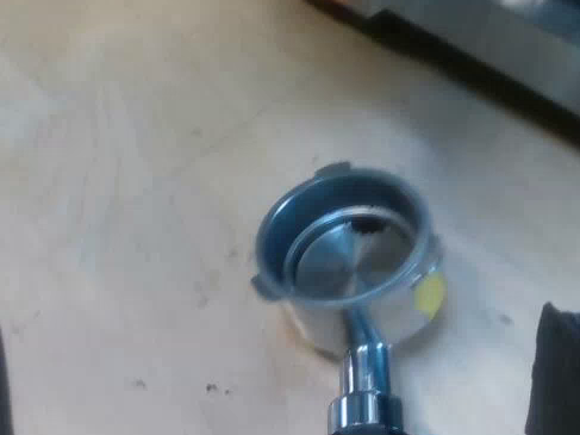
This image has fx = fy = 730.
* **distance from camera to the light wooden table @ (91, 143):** 34.4 centimeters
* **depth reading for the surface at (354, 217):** 26.7 centimeters
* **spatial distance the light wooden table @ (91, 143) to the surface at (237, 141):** 7.1 centimeters
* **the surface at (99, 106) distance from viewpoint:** 36.1 centimeters
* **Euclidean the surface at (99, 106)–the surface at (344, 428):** 21.8 centimeters
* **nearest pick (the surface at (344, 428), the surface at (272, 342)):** The surface at (344, 428)
